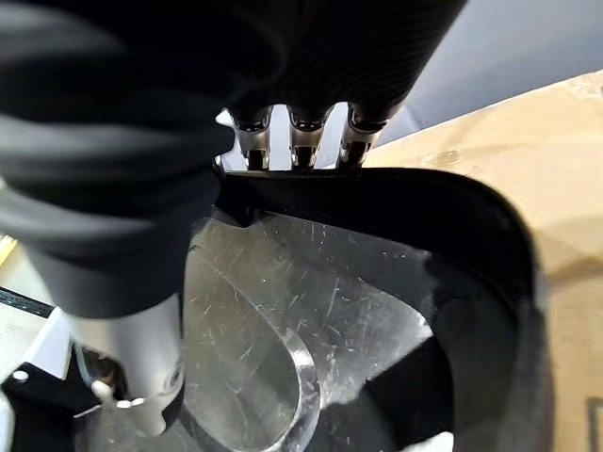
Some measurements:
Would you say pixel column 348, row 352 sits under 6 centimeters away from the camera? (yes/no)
No
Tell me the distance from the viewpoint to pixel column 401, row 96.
Approx. 8.8 centimeters
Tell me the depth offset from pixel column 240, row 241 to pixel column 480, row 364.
Approx. -9.9 centimeters
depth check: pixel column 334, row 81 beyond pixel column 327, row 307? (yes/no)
No
